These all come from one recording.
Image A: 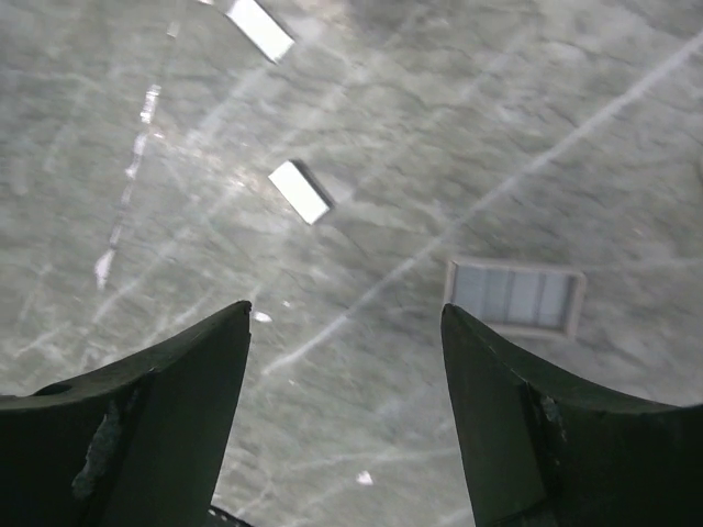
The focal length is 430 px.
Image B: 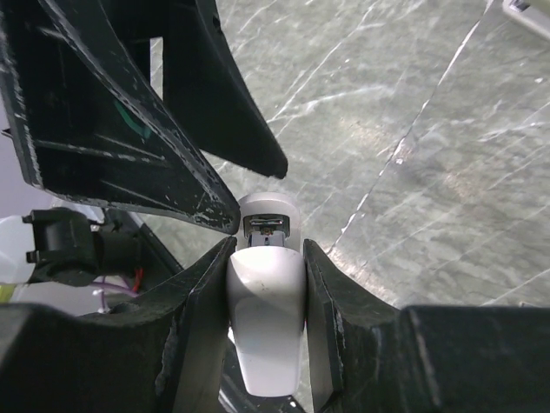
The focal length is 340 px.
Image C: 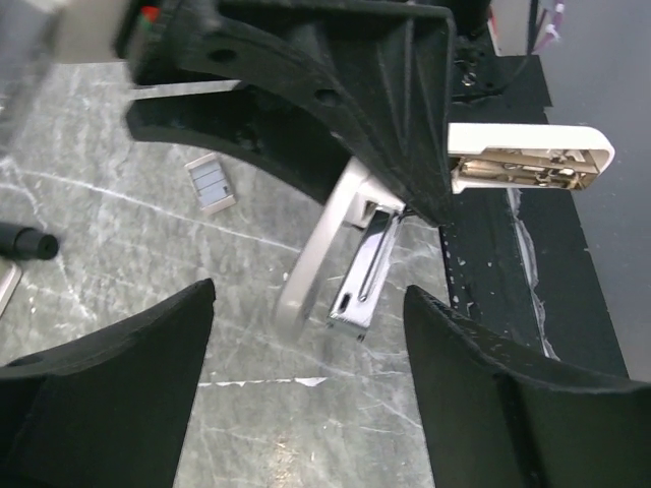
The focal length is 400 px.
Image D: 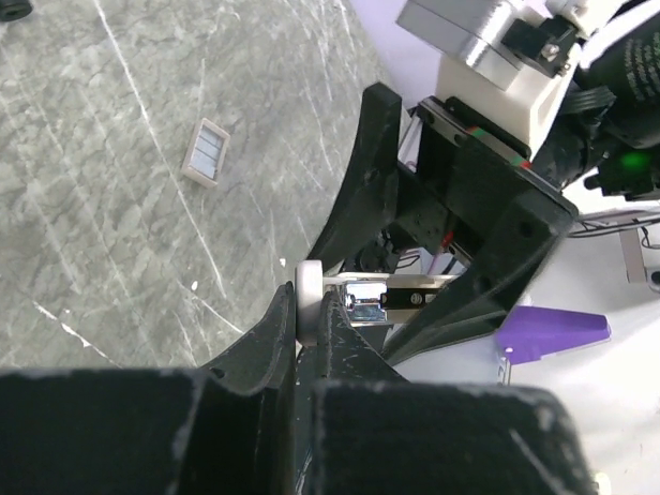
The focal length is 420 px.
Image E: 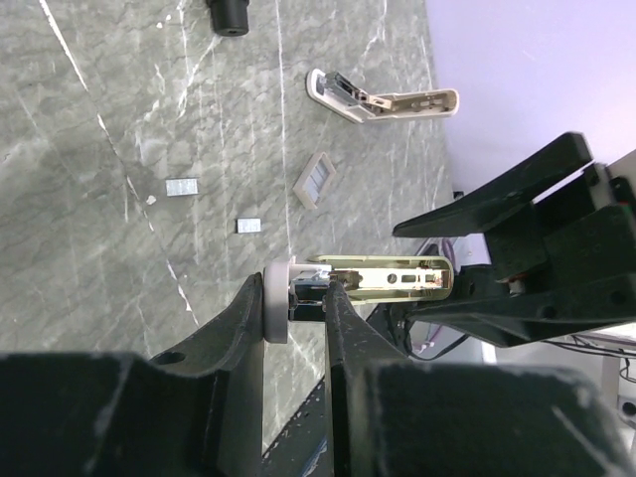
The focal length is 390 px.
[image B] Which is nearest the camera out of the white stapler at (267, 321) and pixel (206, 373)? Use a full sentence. Looking at the white stapler at (267, 321) and pixel (206, 373), the camera sits closer to pixel (206, 373).
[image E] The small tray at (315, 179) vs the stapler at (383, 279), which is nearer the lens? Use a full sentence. Between the small tray at (315, 179) and the stapler at (383, 279), the one that comes first in depth is the stapler.
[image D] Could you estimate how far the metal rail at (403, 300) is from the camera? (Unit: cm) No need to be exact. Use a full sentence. The distance between the lens and the metal rail at (403, 300) is 24 cm.
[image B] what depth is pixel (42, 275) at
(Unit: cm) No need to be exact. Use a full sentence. Pixel (42, 275) has a depth from the camera of 39 cm.
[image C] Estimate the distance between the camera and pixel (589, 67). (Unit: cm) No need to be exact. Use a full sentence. Judging by eye, pixel (589, 67) is 39 cm from the camera.
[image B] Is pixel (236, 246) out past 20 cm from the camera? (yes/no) no
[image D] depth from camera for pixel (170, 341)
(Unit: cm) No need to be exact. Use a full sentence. From the lens, pixel (170, 341) is about 32 cm away.
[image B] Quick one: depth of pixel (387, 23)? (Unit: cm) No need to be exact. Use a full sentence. The distance from the camera to pixel (387, 23) is 34 cm.
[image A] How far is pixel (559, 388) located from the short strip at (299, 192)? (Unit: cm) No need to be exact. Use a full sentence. Pixel (559, 388) and the short strip at (299, 192) are 14 cm apart.
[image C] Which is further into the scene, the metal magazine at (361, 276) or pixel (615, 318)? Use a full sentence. For the metal magazine at (361, 276) versus pixel (615, 318), the deeper object is pixel (615, 318).
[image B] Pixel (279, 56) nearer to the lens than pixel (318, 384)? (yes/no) no
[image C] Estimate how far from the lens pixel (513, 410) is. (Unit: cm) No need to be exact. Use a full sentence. Pixel (513, 410) appears at a camera distance of 6 cm.
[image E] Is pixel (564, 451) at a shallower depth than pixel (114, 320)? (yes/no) yes
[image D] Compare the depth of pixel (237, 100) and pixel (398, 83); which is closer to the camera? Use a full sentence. Out of pixel (237, 100) and pixel (398, 83), closest to the camera is pixel (237, 100).
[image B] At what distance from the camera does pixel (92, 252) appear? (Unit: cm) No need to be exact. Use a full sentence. The distance from the camera to pixel (92, 252) is 42 cm.
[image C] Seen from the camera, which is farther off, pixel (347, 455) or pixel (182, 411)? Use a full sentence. Between pixel (347, 455) and pixel (182, 411), the more distant from the lens is pixel (347, 455).
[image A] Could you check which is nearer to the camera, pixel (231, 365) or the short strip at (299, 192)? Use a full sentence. Out of pixel (231, 365) and the short strip at (299, 192), closest to the camera is pixel (231, 365).
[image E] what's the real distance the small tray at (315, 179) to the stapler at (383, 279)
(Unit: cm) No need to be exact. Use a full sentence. The small tray at (315, 179) and the stapler at (383, 279) are 19 cm apart.
